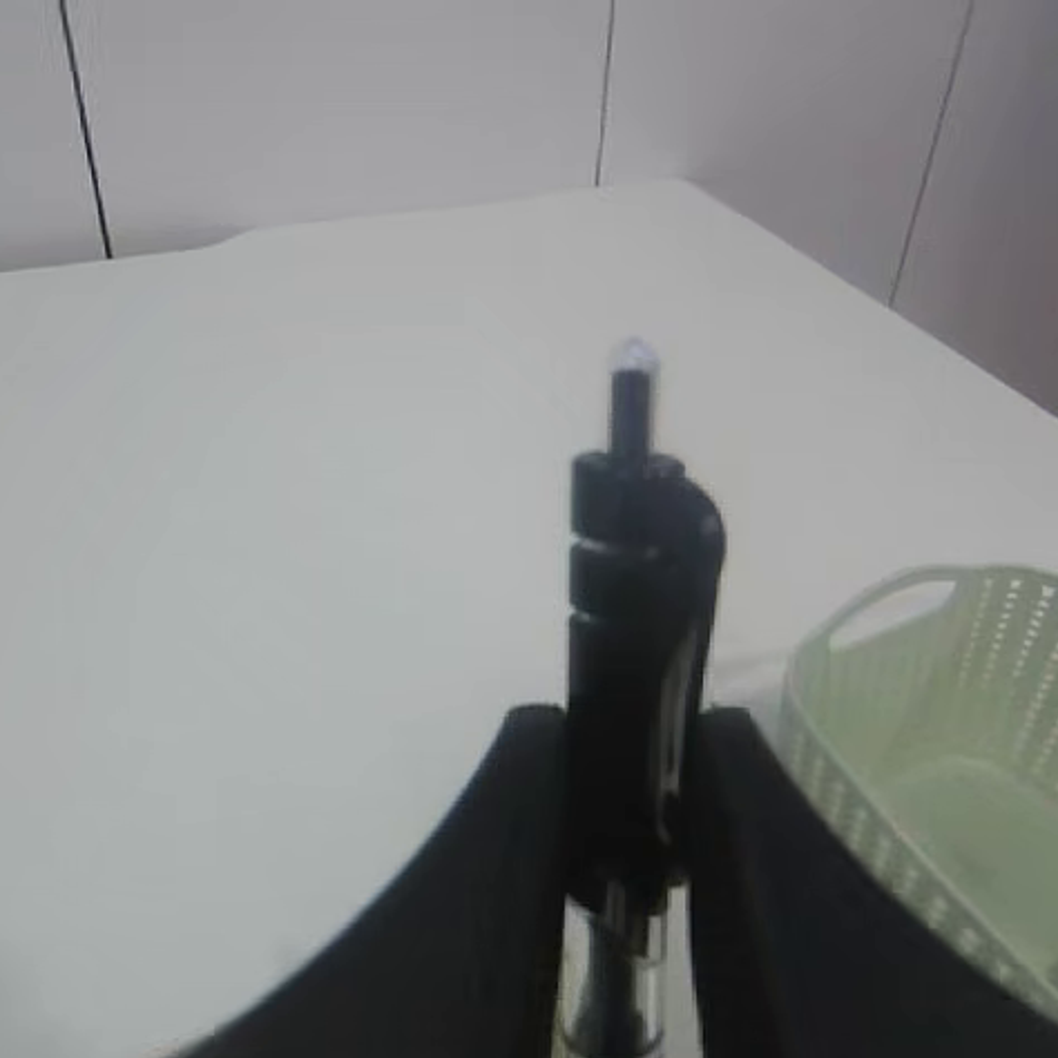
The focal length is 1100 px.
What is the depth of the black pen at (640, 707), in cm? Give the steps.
True span: about 1.3 cm
Endpoints: (567, 706), (697, 709)
Span in the image = sqrt((697 - 567)^2 + (709 - 706)^2) = 130 px
Distance from the camera = focal length * true span / span in the image = 1100 * 1.3 / 130 = 11.0 cm
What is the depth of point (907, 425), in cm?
69.6
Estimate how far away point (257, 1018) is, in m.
0.067
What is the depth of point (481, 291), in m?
0.790
